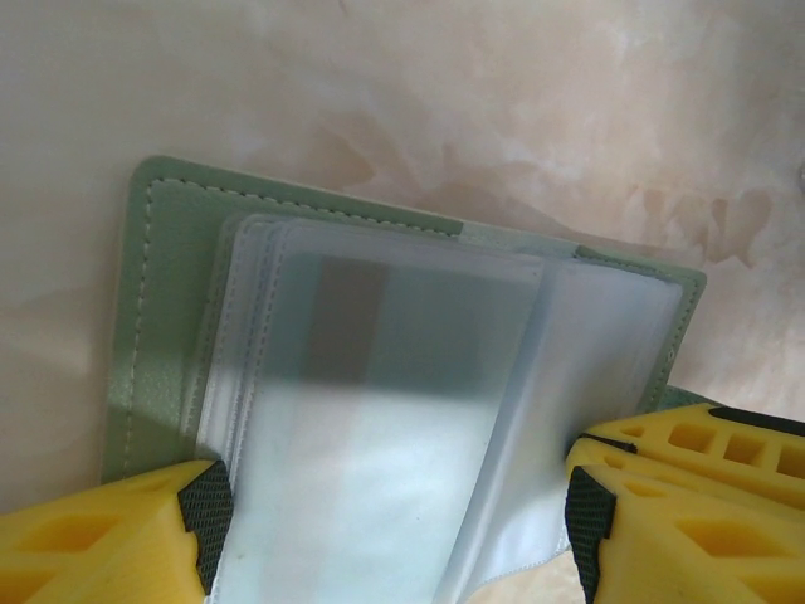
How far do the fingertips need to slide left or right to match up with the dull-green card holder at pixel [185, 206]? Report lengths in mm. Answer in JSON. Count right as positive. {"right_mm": -34}
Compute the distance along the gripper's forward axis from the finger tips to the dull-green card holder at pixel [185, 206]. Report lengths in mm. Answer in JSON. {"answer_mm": 7}
